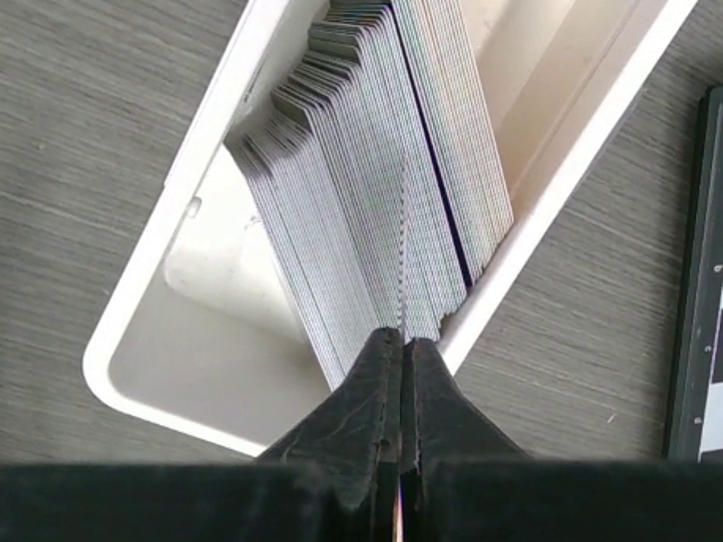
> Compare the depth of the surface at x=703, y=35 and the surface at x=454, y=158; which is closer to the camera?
surface at x=454, y=158
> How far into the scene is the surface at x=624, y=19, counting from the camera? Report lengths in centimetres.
18.2
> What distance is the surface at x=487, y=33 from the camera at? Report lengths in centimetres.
22.3
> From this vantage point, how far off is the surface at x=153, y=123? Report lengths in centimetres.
22.9
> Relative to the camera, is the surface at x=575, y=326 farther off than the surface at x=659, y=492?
yes
